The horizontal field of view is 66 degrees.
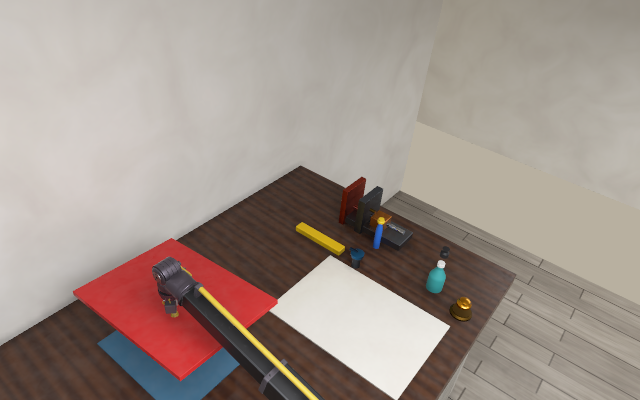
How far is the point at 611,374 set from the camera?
294.7 cm

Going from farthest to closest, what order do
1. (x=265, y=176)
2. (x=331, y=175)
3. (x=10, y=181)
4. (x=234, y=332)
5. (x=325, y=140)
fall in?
(x=331, y=175) > (x=325, y=140) > (x=265, y=176) > (x=10, y=181) > (x=234, y=332)

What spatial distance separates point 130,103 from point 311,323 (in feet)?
3.440

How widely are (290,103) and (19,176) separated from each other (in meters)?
1.305

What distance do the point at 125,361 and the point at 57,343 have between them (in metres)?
0.267

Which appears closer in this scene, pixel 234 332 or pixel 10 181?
pixel 234 332

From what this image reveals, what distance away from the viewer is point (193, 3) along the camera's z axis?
1.744m

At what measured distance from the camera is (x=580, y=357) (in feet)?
9.938

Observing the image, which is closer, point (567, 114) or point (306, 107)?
point (306, 107)

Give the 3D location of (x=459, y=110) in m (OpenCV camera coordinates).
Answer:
(1.445, -0.927, 5.058)

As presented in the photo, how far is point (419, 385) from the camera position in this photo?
1.724m

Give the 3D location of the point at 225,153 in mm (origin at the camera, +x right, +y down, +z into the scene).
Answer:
(-432, -213, 2233)

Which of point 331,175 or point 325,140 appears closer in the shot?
point 325,140

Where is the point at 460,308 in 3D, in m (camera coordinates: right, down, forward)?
(0.564, 0.436, 1.960)

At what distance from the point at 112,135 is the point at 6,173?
355mm

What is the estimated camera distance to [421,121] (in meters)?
5.396

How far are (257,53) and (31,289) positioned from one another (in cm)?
127.1

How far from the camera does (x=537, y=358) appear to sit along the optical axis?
2.996m

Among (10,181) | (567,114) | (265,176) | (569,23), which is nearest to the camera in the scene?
(10,181)

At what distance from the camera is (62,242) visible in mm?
1734

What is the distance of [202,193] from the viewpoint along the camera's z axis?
2224 mm

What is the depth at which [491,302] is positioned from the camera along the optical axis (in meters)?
2.071

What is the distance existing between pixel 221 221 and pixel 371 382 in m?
1.059
